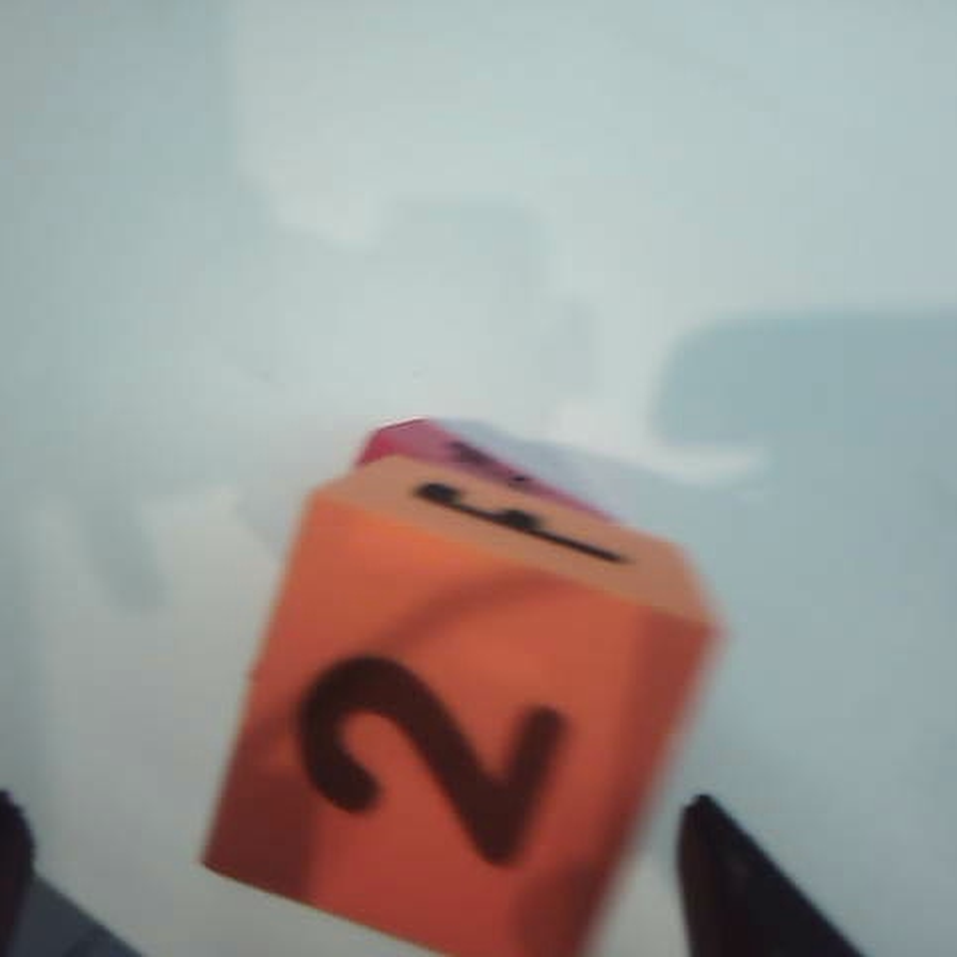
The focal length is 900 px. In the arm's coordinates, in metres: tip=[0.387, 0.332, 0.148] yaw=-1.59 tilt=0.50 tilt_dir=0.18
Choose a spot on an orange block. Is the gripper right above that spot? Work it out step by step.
Orange block: pixel (483, 652)
Going straight down, the gripper lands at: (377, 782)
Offset right in the image ~ 0.013 m
Offset up in the image ~ 0.017 m
Image right, in the arm's axes = (cos(yaw), sin(yaw)) = (cos(-1.59), sin(-1.59)) = (-0.019, -1.000)
Image up, in the arm's axes = (-sin(yaw), cos(yaw)) = (1.000, -0.019)
Move = offset right * image right + offset up * image up = 0.013 * (-0.019, -1.000) + 0.017 * (1.000, -0.019) = (0.017, -0.013) m
Goal = tip + move = (0.387, 0.332) + (0.017, -0.013) = (0.404, 0.319) m
Distance to move = sqrt(0.017**2 + (-0.013)**2) = 0.021 m
Lined up (within 0.02 m)? 0.021 >= 0.02, so no
